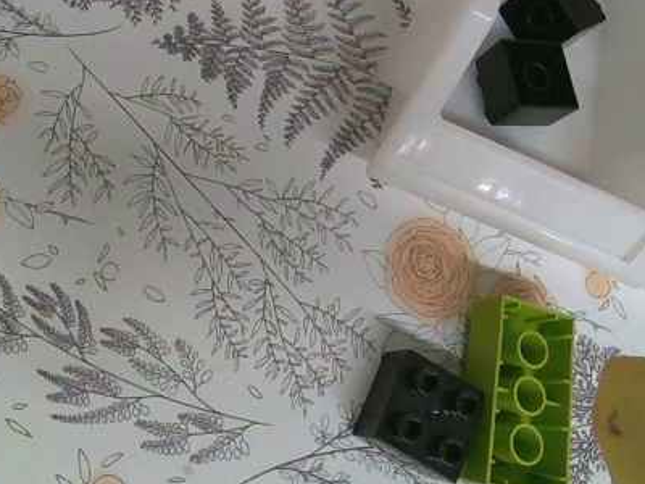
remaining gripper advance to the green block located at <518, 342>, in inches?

4.1 in

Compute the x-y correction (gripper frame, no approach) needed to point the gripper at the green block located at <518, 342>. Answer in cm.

right by 8.7 cm; down by 8.2 cm

